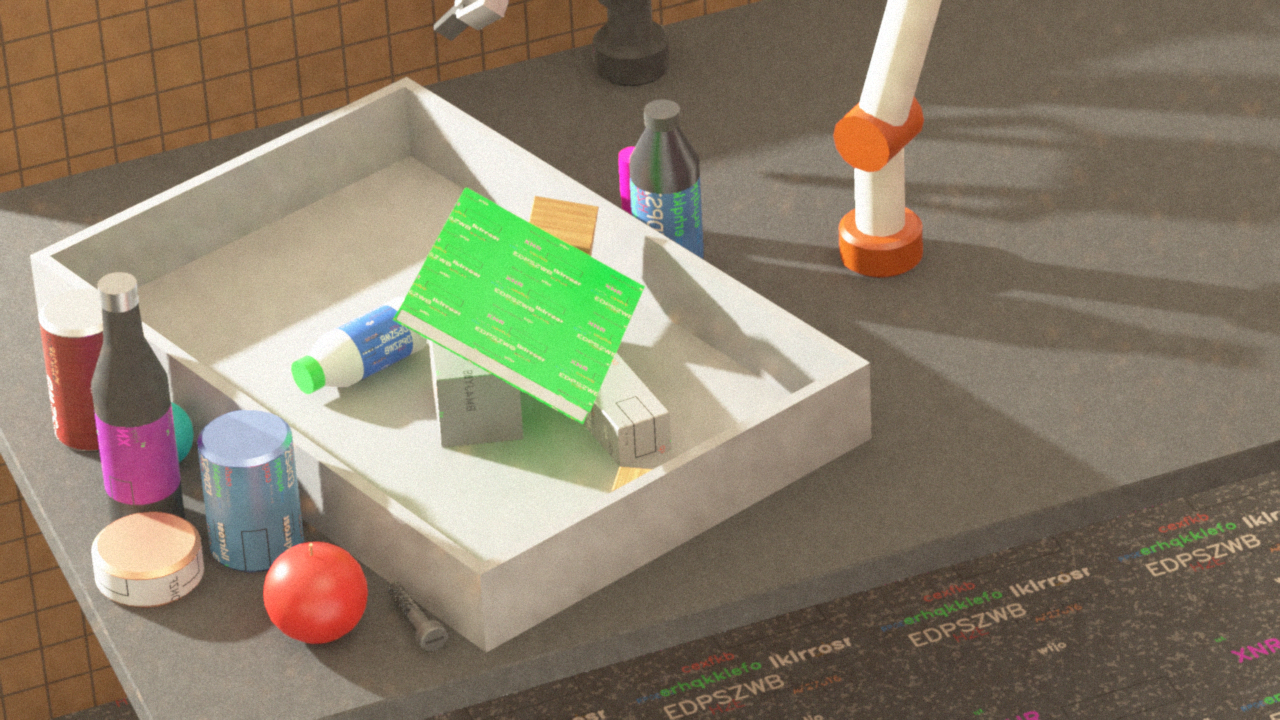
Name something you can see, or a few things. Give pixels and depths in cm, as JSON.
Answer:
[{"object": "bottle", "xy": [133, 410], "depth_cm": 384.5}]

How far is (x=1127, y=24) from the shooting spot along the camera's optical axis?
4492 mm

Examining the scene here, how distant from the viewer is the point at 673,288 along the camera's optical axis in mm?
4111

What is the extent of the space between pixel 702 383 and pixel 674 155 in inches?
7.79

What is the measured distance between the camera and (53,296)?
412.7cm

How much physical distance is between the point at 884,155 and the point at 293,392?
527 millimetres

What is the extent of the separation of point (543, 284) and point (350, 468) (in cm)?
21.5

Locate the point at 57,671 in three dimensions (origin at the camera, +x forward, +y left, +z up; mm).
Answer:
(4743, 559, -299)

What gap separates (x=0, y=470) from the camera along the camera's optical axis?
4.592 meters

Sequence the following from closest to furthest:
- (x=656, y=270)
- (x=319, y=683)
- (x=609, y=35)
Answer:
(x=319, y=683)
(x=656, y=270)
(x=609, y=35)

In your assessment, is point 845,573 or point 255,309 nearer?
point 845,573

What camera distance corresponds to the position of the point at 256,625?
382.9cm

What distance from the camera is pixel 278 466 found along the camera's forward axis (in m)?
3.834

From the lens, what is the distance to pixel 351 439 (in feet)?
13.183

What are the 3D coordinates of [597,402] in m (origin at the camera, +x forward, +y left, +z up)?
(3.978, 0.034, -0.034)

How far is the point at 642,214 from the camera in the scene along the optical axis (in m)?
4.144

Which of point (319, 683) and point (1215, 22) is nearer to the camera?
point (319, 683)

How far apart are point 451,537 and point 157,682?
275mm
